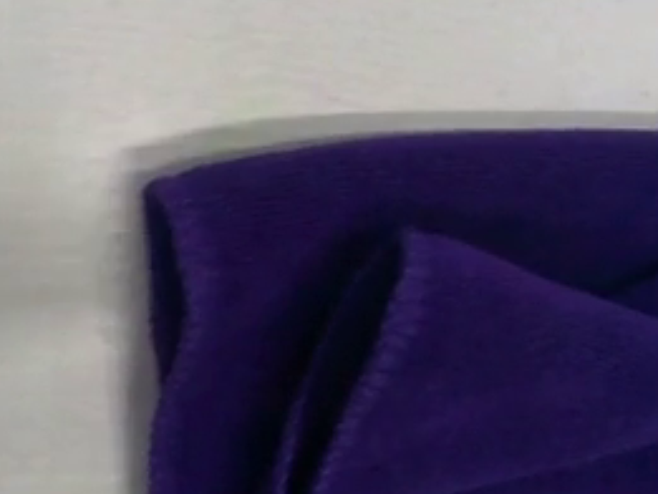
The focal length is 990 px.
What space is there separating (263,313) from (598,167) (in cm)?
8.0

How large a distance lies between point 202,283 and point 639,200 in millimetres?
100

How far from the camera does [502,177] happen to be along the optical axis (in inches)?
8.10

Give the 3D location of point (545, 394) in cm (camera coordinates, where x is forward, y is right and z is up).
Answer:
(20.2, 4.4, -3.0)

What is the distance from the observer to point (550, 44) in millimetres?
212

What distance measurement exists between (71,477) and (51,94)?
79 mm

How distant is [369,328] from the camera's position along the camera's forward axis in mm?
193

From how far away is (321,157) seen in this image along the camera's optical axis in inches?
7.44

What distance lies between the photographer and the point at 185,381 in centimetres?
18.7

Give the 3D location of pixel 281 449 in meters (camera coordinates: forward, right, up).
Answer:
(0.195, -0.010, -0.041)

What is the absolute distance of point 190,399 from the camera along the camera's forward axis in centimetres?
19.0

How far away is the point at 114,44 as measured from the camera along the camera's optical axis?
0.18 meters

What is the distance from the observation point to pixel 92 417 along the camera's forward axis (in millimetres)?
196

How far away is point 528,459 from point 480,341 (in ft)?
0.10

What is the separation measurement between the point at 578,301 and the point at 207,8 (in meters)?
0.09

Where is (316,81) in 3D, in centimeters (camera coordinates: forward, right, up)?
(19.4, -0.3, 3.1)

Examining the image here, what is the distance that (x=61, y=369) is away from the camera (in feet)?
0.62
